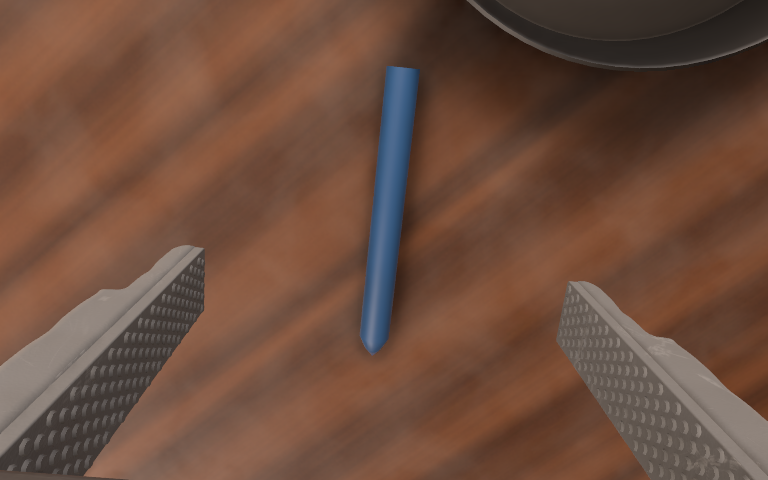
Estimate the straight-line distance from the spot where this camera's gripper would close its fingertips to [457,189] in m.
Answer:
0.10

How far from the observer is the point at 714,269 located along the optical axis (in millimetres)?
306

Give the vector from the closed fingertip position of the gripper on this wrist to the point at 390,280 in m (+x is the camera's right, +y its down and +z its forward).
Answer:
(0.003, 0.001, 0.085)

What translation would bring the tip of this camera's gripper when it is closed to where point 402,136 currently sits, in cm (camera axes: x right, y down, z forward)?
(0.8, -6.9, 6.3)

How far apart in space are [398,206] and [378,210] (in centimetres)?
1.0

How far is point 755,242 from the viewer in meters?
0.30

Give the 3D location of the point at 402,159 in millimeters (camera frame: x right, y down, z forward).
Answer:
(9, -38, 274)

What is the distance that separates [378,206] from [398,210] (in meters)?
0.01

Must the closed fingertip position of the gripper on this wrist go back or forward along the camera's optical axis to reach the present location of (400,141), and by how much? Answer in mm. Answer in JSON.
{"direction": "forward", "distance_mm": 64}

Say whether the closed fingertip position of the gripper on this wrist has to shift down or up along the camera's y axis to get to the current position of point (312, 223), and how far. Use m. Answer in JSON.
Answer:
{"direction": "up", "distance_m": 0.028}

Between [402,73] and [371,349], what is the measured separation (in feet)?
0.46

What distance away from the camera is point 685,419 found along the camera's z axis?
128mm

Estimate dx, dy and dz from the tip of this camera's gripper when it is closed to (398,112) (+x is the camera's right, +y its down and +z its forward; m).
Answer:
(0.006, -0.079, 0.060)

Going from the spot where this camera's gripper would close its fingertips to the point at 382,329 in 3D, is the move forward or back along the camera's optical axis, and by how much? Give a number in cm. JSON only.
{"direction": "forward", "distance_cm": 9.1}

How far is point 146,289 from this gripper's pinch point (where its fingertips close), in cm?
8.2

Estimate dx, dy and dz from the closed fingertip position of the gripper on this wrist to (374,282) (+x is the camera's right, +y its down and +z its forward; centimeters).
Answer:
(-0.5, 0.2, 8.4)

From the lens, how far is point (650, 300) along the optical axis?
31.1 centimetres

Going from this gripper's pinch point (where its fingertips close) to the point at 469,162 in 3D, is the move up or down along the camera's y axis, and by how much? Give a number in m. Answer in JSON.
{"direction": "up", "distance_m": 0.059}

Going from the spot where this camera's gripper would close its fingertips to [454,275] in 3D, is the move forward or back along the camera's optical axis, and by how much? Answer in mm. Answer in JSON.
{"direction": "forward", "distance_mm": 99}

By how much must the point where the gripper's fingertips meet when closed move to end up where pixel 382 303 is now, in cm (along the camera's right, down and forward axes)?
(-0.1, 1.3, 8.7)
